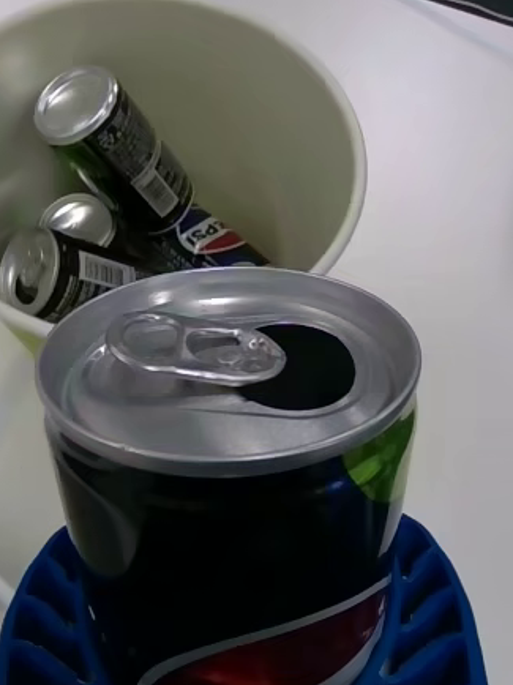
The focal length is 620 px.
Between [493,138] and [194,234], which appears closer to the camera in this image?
[194,234]

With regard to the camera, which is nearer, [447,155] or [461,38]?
[447,155]

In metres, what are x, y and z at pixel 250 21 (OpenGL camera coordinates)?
(-0.003, 0.166, -0.313)

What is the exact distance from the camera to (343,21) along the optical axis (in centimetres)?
65.2

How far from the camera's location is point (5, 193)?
33.7 centimetres

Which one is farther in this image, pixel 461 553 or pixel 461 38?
pixel 461 38

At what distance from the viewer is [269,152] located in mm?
360

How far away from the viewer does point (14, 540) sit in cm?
40.7

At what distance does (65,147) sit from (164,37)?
0.082m

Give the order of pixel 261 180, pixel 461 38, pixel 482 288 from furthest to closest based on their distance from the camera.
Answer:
pixel 461 38 → pixel 482 288 → pixel 261 180

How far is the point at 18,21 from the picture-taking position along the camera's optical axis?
29.6 centimetres

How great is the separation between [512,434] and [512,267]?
152 mm

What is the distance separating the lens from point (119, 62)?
1.115ft

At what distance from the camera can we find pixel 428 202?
0.561 meters

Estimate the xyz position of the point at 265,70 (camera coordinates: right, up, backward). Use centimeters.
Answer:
(0.5, 14.6, -32.6)

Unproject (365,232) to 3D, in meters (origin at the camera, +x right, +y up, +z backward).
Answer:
(0.095, 0.096, -0.541)

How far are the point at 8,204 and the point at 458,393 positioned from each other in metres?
0.352

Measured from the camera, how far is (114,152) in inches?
12.86

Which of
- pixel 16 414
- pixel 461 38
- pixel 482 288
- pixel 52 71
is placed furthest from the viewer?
pixel 461 38

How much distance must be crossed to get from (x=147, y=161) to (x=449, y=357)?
29.1cm

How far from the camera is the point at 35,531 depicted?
41.1cm
